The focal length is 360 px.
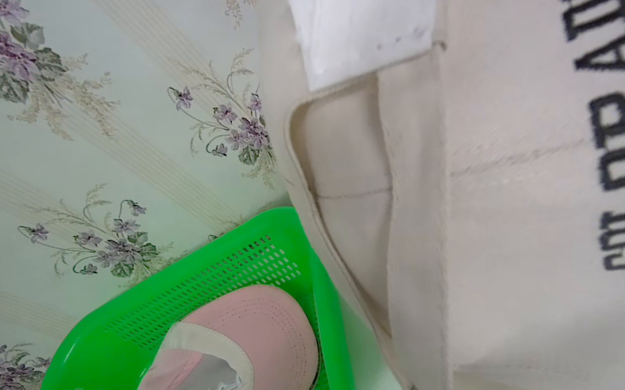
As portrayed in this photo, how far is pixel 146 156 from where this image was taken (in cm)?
44.7

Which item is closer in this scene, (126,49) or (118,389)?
(126,49)

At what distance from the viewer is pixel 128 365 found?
50.1cm

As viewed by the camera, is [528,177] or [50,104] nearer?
[528,177]

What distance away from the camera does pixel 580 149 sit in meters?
0.105

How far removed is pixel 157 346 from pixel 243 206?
0.204 m

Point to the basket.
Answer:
(341, 306)

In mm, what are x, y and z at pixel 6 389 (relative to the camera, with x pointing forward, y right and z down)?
(539, -397, 247)

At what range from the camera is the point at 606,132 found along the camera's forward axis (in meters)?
0.103

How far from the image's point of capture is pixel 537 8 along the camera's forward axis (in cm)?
10.9

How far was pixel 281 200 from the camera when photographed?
52.4 cm

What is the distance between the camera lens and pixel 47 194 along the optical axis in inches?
17.14

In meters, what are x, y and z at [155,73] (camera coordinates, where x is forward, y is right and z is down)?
(0.408, -0.149, -0.110)

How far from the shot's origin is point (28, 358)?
20.73 inches

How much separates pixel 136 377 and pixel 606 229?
1.831 feet

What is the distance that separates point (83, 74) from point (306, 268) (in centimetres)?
27.2

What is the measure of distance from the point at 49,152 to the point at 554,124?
17.83 inches
